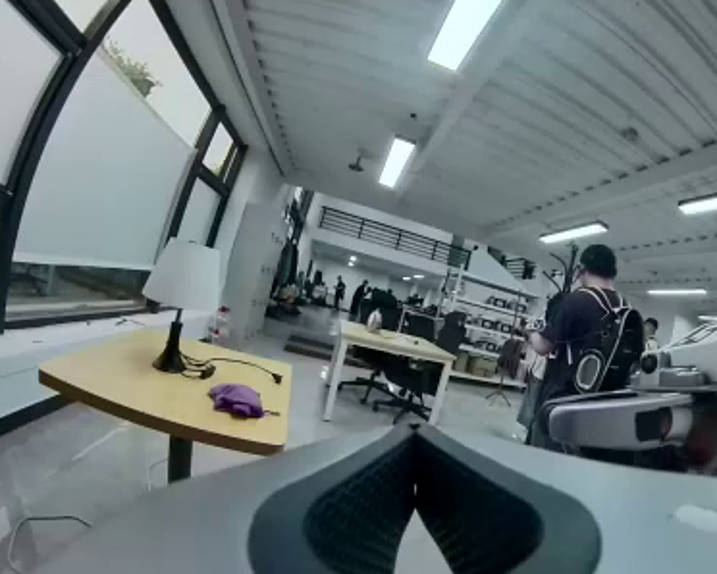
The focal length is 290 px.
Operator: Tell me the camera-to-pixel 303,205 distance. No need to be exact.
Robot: approx. 17 ft
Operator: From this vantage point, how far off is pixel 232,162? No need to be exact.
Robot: approx. 12 ft
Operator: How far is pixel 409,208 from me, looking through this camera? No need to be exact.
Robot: approx. 15 ft
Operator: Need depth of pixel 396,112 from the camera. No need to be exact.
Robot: approx. 8 ft
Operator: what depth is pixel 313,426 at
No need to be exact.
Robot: approx. 7 ft
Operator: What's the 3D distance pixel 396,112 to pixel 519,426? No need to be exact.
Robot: approx. 12 ft
